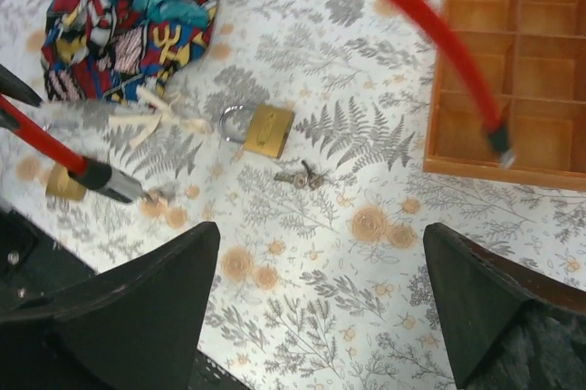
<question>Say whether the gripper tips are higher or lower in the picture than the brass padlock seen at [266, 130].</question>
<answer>In the picture, the gripper tips appear lower than the brass padlock seen at [266, 130].</answer>
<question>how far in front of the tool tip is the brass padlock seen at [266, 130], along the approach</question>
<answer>Ignoring sideways offset, the brass padlock seen at [266, 130] is ahead of the fingertips along the gripper's axis by 29.3 centimetres.</answer>
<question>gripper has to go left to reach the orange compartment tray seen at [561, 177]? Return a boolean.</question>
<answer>false</answer>
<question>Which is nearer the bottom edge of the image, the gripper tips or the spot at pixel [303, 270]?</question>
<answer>The spot at pixel [303, 270] is closer to the bottom edge than the gripper tips.</answer>
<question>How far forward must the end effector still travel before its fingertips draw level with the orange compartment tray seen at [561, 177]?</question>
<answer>Along where the gripper points, the separation between its tips and the orange compartment tray seen at [561, 177] is 18.7 centimetres.</answer>
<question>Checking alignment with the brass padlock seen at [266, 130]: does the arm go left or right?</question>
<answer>Compared with the jaws, the brass padlock seen at [266, 130] is off to the left.</answer>
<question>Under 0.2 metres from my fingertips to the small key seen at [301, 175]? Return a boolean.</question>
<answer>false</answer>
